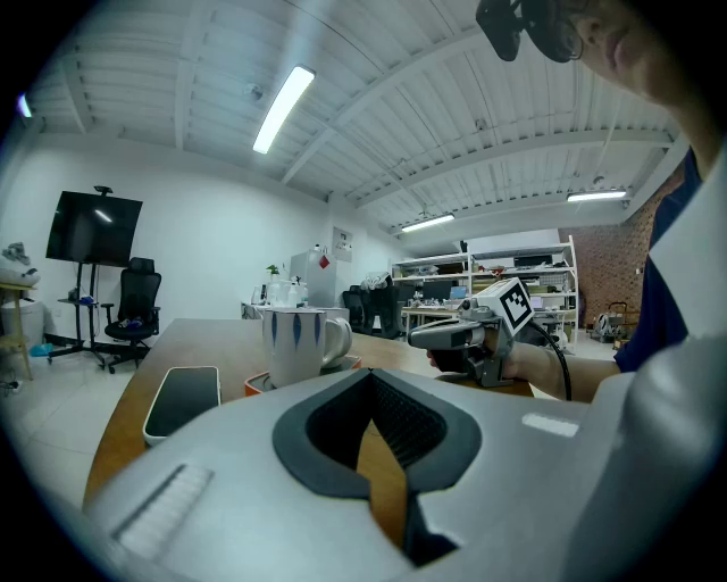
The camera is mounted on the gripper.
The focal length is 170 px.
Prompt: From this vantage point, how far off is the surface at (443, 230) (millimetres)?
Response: 4239 millimetres.

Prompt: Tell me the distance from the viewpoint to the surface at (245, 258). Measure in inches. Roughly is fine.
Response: 84 inches.

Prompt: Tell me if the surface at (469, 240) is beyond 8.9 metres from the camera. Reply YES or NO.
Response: NO.

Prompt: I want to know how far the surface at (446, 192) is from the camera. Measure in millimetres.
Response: 2883 millimetres.

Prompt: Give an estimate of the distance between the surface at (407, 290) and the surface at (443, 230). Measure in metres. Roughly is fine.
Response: 2.09 metres.

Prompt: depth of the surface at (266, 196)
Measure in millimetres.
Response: 2308 millimetres.

